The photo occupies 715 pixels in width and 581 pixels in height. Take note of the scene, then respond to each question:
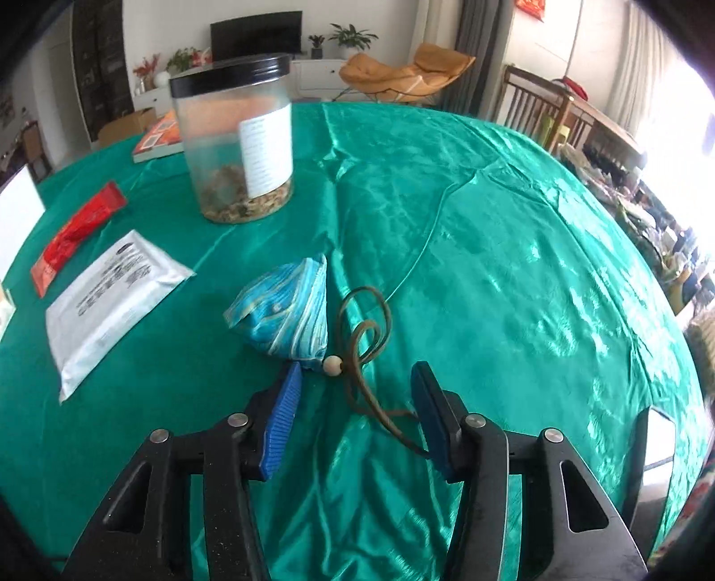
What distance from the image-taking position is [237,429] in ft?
0.225

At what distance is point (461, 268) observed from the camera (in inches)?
6.80

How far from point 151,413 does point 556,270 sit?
11.51 inches

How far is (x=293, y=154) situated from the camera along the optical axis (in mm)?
251

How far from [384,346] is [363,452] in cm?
5.4

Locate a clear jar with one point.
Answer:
(237, 143)

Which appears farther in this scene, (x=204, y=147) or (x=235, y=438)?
(x=204, y=147)

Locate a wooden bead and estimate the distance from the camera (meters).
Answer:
(333,367), 0.120 meters

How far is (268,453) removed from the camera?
6.5 centimetres

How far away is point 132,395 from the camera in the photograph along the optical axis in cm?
10.4

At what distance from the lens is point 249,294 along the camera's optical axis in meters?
0.114

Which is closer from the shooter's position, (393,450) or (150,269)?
(393,450)

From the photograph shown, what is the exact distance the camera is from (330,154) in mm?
252

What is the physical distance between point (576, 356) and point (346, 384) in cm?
15.3

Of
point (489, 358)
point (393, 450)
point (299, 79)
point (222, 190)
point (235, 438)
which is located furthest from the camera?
point (299, 79)

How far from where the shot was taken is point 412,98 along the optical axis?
1437 mm

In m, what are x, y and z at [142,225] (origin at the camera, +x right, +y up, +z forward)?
(-0.183, 0.062, 0.181)

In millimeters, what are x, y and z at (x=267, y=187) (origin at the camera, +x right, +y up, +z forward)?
(-60, 76, 175)

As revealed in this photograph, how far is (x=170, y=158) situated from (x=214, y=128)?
20.5 centimetres

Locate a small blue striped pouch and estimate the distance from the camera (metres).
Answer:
(286,317), 0.111 metres

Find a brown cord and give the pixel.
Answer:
(362, 331)
